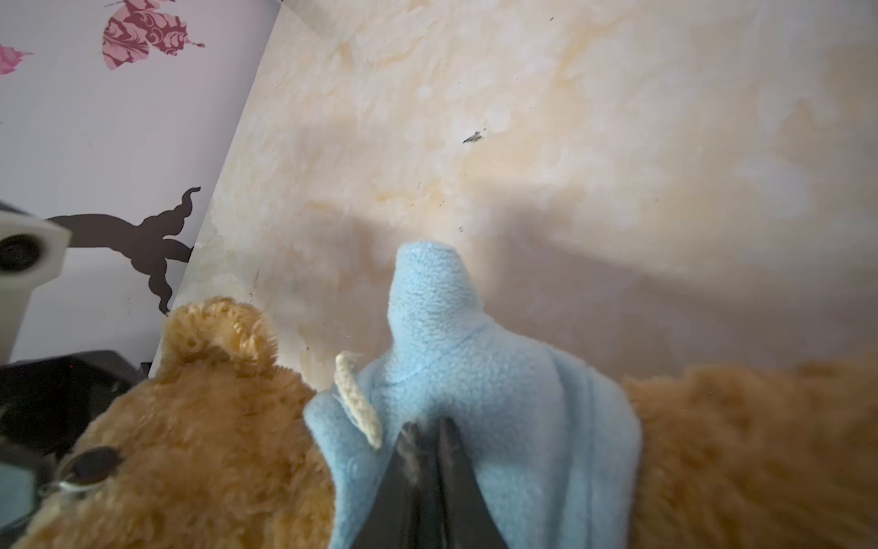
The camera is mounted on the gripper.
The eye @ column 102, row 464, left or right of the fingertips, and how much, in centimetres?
left by 10.1
